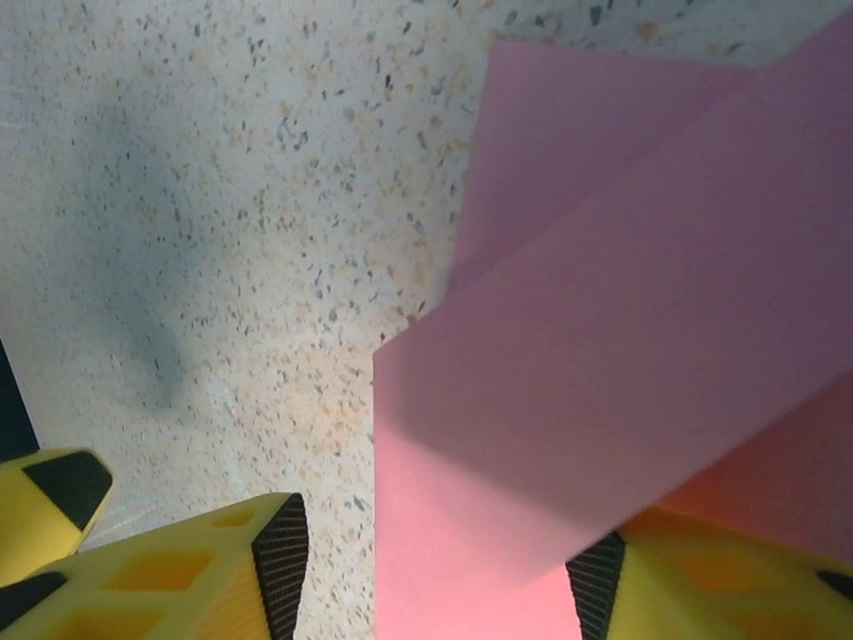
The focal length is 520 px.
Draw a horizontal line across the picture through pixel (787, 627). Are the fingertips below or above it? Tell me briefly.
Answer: In the picture, the fingertips are above pixel (787, 627).
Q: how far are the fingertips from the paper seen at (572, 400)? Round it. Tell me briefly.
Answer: The paper seen at (572, 400) is located 3 cm from the end effector's fingertips.
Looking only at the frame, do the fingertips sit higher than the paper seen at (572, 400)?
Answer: No.
